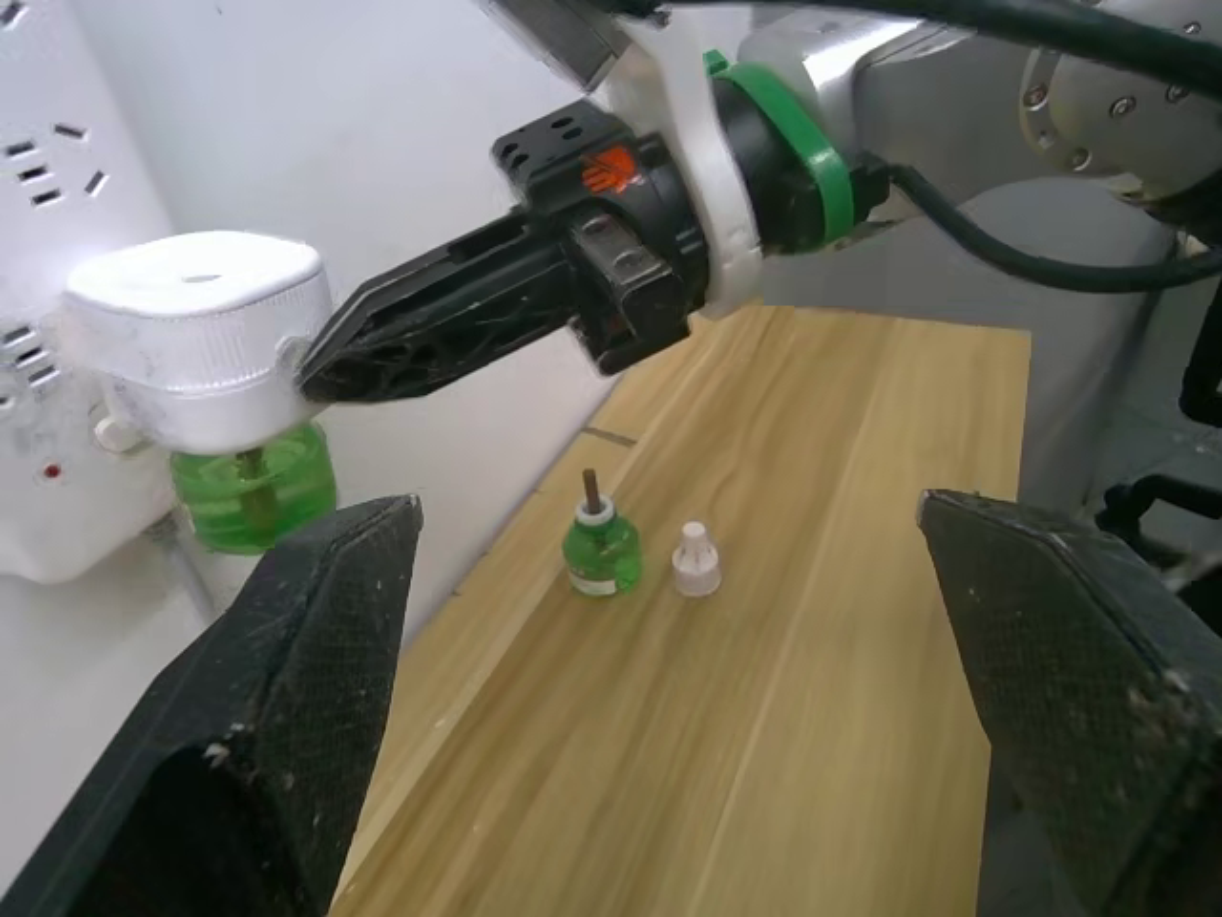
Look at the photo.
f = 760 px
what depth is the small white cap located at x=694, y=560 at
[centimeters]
Around 42.2 centimeters.
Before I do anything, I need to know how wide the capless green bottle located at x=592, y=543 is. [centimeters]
It measures about 4.1 centimeters.
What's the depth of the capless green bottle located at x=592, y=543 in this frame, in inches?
I'd say 16.6 inches.
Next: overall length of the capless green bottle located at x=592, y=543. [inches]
Somewhere around 2.9 inches.
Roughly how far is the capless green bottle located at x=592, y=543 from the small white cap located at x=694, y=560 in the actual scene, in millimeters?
Somewhere around 57 millimeters.
